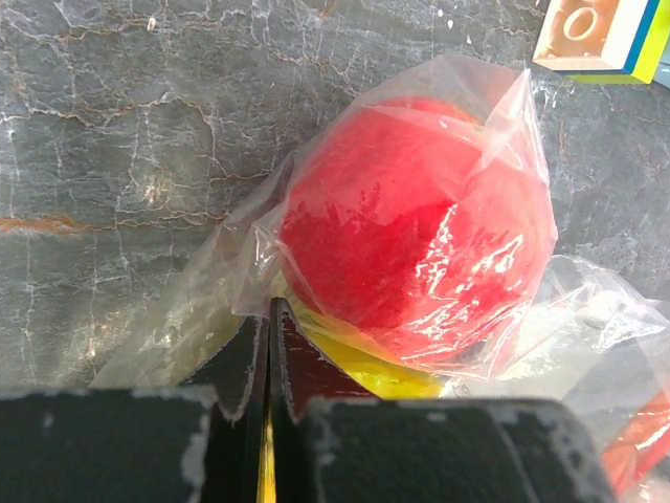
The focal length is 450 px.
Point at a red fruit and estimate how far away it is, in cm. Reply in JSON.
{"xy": [418, 230], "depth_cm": 11.0}
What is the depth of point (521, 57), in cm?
20.9
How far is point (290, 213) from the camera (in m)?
0.12
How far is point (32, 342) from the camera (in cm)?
14.1
